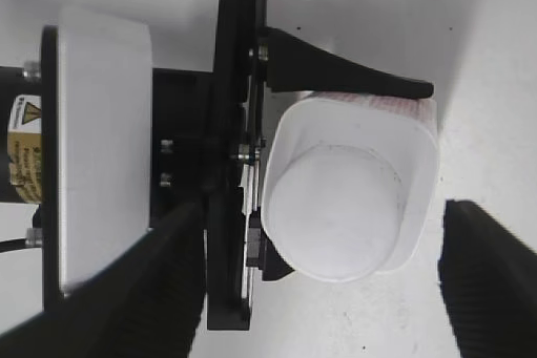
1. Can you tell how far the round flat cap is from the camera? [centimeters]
14.6
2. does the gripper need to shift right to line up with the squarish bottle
yes
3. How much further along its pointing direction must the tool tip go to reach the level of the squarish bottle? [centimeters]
5.1
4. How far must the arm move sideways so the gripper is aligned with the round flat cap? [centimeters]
0.4 to the right
